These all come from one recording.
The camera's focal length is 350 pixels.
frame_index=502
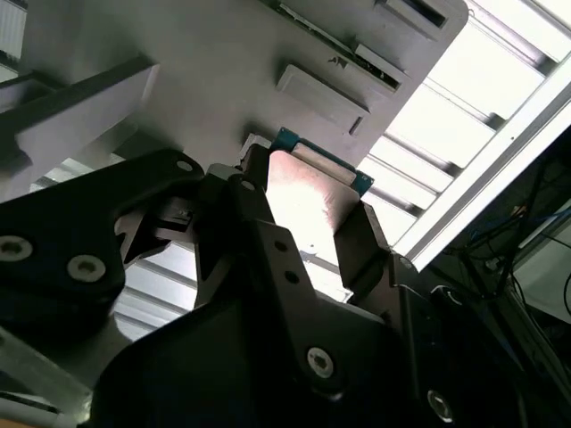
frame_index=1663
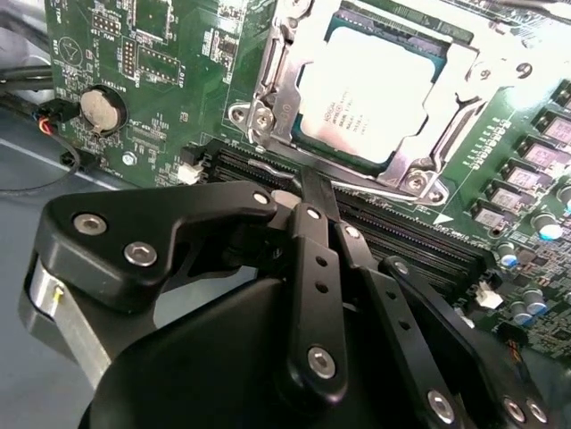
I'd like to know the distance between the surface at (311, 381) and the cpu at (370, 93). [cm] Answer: 10.6 cm
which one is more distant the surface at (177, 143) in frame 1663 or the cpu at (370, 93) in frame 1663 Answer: the surface at (177, 143) in frame 1663
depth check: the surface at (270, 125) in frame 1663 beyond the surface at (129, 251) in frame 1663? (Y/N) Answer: Y
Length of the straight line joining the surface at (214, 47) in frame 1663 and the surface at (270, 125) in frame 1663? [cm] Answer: 3.9 cm
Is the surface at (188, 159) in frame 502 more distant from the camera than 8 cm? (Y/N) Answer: Y
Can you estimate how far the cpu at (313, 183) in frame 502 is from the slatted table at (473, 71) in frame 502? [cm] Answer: 14.1 cm
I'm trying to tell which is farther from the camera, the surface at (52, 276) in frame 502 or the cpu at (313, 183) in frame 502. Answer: the cpu at (313, 183) in frame 502
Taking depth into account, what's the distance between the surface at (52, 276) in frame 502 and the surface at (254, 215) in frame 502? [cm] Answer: 5.1 cm
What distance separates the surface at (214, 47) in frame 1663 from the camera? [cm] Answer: 14.5 cm
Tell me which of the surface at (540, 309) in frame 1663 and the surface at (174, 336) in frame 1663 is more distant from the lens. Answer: the surface at (540, 309) in frame 1663
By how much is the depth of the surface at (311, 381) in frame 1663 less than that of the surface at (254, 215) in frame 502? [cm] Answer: 4.0 cm
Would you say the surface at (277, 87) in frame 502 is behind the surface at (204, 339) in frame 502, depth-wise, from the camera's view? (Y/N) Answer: Y
